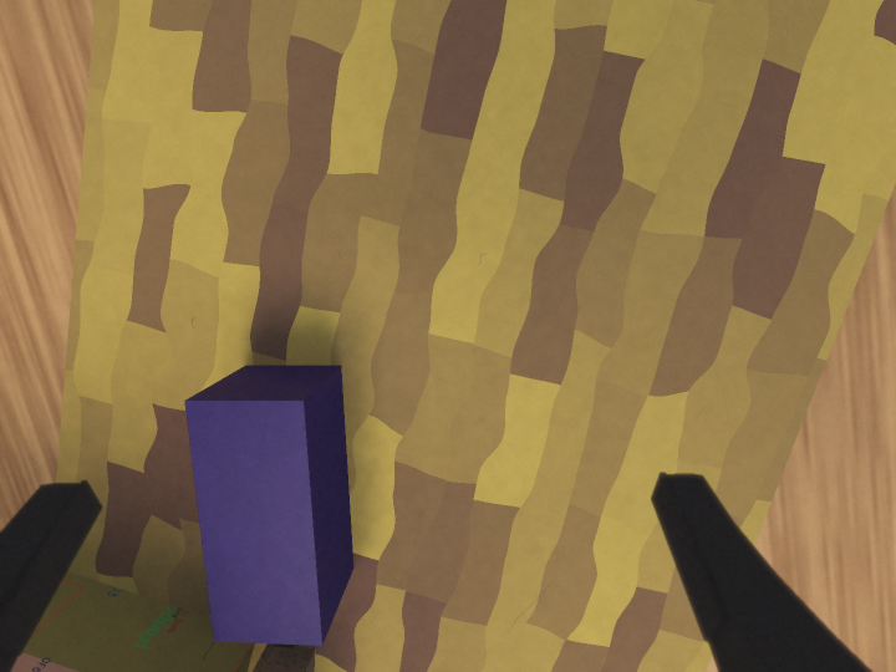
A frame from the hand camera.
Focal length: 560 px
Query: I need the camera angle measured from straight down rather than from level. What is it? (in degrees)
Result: approximately 12 degrees
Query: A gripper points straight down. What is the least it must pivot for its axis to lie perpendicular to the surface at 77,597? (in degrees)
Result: approximately 90 degrees
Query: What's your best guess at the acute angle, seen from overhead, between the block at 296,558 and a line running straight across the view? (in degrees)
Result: approximately 89 degrees
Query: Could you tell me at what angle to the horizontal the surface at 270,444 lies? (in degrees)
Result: approximately 0 degrees
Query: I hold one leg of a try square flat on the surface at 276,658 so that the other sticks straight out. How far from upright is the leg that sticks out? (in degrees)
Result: approximately 90 degrees
